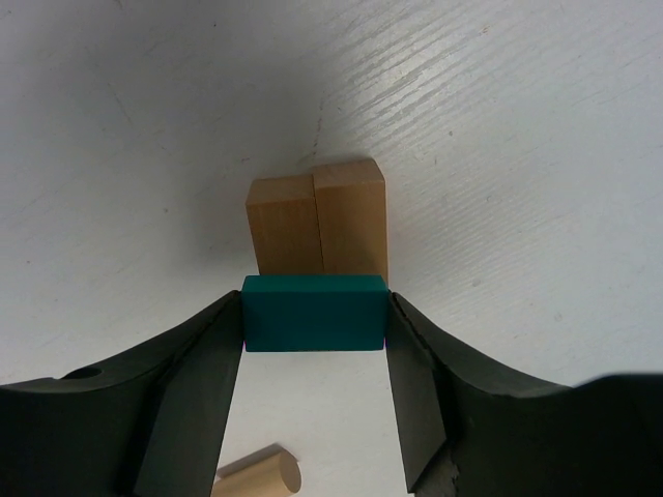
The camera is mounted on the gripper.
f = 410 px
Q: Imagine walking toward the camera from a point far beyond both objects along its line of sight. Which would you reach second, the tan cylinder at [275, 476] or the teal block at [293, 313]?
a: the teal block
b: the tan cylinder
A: a
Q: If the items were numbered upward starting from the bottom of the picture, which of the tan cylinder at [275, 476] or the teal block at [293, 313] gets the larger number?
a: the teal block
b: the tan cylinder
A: a
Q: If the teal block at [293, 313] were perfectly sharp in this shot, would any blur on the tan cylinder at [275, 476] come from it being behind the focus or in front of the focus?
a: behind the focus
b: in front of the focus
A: a
